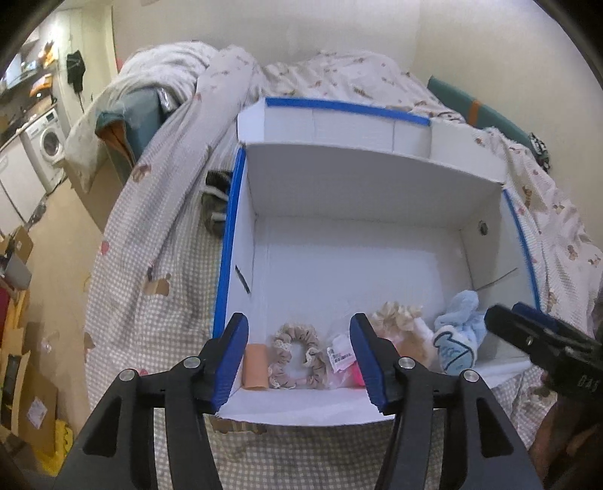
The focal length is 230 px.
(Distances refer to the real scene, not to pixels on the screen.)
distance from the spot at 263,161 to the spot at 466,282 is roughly 32.0 centimeters
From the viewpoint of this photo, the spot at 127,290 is 25.3 centimeters away.
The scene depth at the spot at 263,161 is 21.4 centimeters.
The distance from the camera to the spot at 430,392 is 5.7 centimeters.
